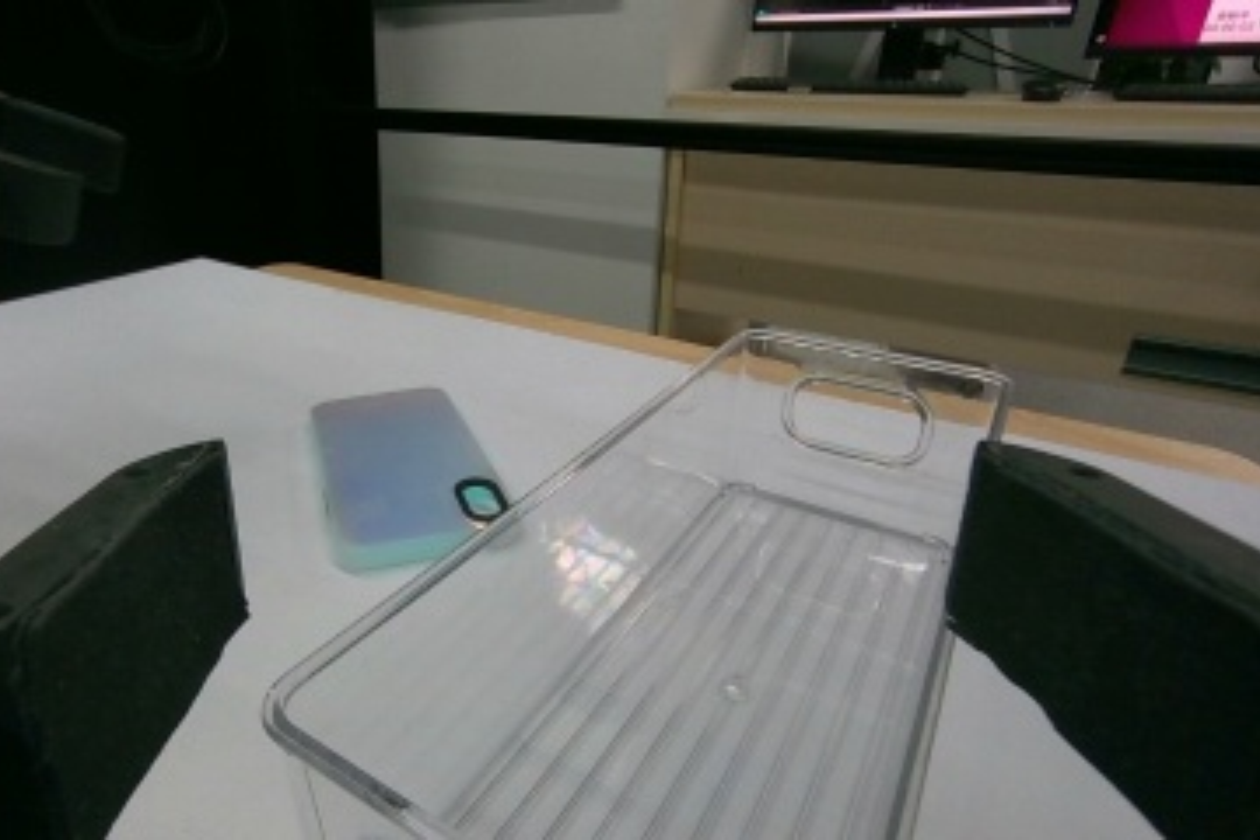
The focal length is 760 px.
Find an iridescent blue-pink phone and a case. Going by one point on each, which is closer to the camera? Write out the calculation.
Iridescent blue-pink phone: at (414, 495), depth ≈ 31.7 cm
Case: at (652, 673), depth ≈ 23.5 cm
Comparison: 23.5 < 31.7
Closer to the camera: case
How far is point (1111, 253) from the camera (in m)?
1.174
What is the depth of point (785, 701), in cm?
22.4
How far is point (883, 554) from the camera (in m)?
0.291
